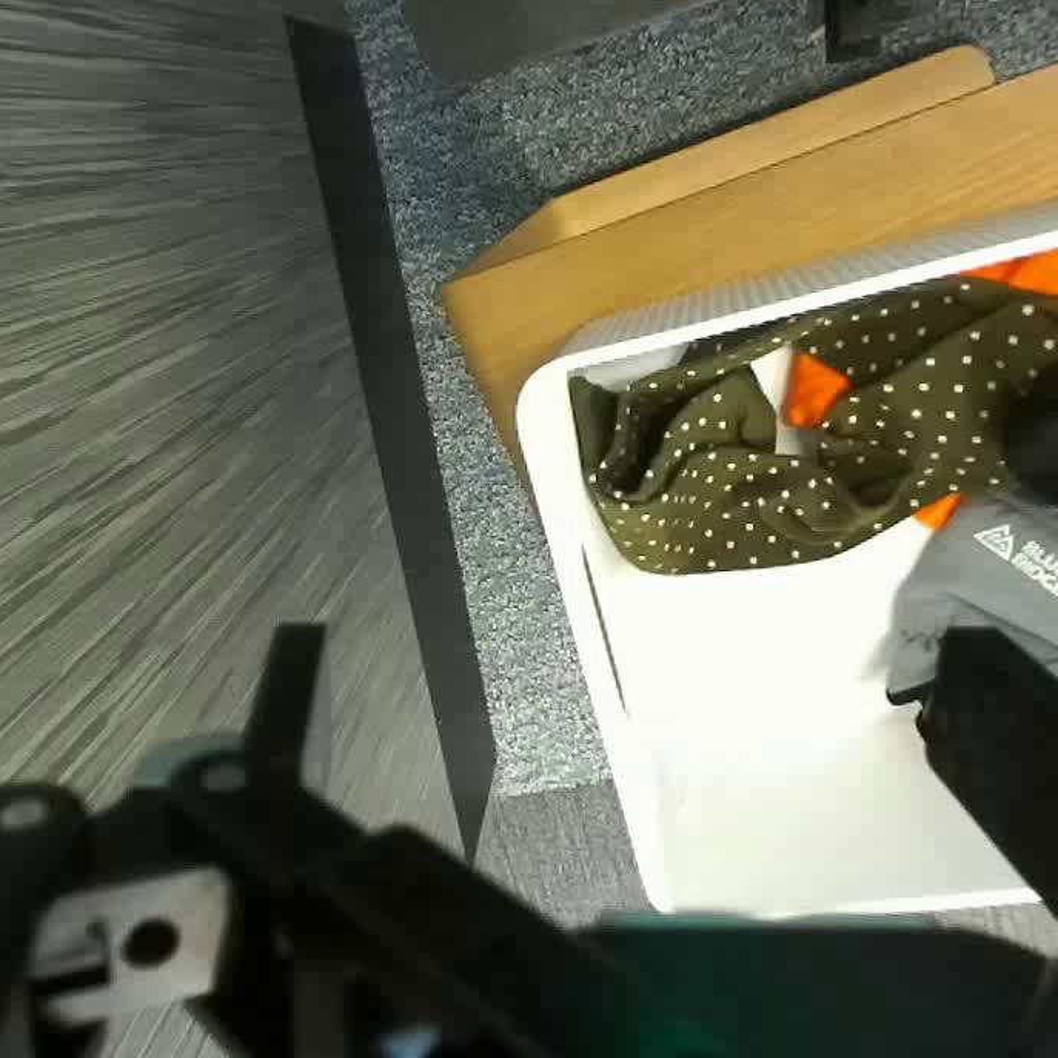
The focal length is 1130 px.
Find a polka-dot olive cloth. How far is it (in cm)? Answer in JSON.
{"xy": [715, 505], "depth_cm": 58.1}
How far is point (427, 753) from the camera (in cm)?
117.2
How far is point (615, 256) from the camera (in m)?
0.600
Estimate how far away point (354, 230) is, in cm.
114.7
